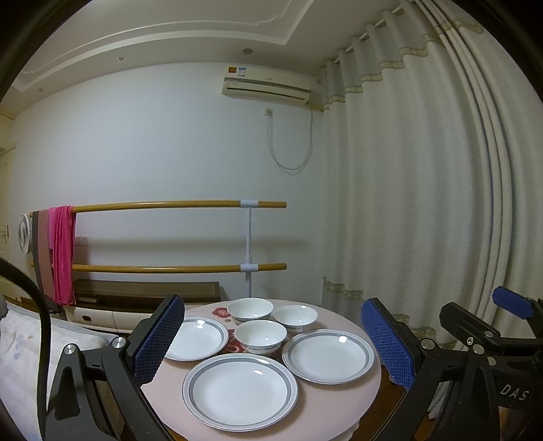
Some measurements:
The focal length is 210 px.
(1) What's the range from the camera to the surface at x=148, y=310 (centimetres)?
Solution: 137.2
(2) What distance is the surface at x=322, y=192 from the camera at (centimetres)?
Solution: 199.5
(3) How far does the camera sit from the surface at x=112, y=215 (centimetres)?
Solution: 150.0
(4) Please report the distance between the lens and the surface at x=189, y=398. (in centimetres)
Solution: 26.1
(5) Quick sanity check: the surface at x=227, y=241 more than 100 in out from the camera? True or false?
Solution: False
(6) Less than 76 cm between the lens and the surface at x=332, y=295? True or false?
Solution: False
